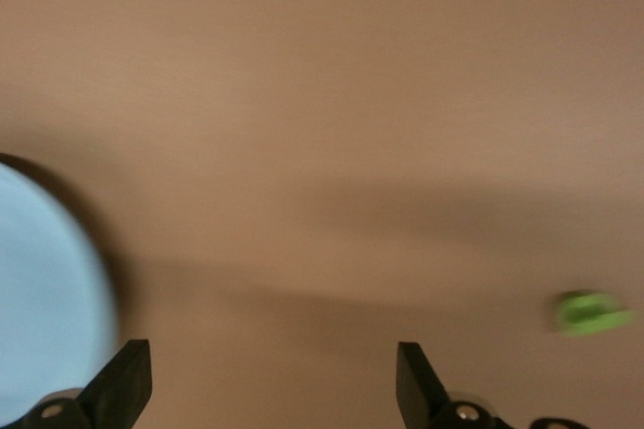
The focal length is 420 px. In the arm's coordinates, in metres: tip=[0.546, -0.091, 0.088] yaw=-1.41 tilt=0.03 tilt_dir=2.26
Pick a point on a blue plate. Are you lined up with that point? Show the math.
Blue plate: pixel (32, 315)
Going straight down, the gripper lands at: (288, 291)
Offset right in the image: about -0.161 m
Offset up in the image: about -0.012 m
Image right, in the arm's axes = (cos(yaw), sin(yaw)) = (cos(-1.41), sin(-1.41)) = (0.160, -0.987)
Image up, in the arm's axes = (-sin(yaw), cos(yaw)) = (0.987, 0.160)
Move = offset right * image right + offset up * image up = -0.161 * (0.160, -0.987) + (-0.012) * (0.987, 0.160) = (-0.038, 0.157) m
Goal = tip + move = (0.546, -0.091) + (-0.038, 0.157) = (0.508, 0.066) m
Length of the move = sqrt((-0.038)^2 + 0.157^2) = 0.162 m
Lined up (within 0.02 m)? 0.162 >= 0.02, so no
